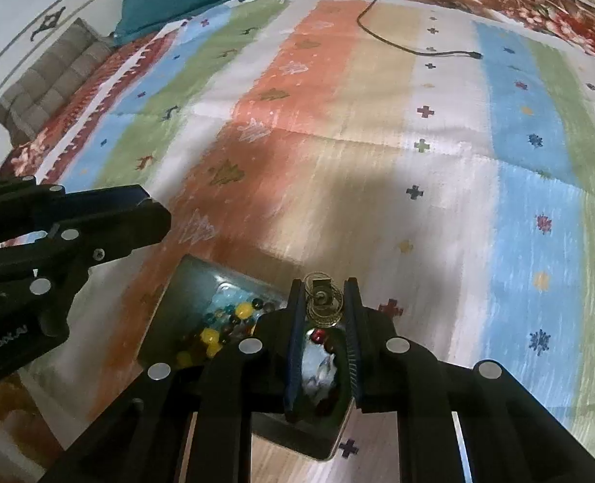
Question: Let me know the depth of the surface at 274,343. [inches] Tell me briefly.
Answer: Depth: 3.4in.

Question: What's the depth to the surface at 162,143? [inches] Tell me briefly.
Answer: 13.8in or so.

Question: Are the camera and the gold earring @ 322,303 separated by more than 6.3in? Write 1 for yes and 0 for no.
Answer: 0

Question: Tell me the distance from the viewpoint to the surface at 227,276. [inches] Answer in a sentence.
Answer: The camera is 8.5in from the surface at 227,276.

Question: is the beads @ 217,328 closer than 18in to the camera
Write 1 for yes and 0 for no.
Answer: 1

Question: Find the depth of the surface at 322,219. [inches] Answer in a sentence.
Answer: It's about 10.6in away.

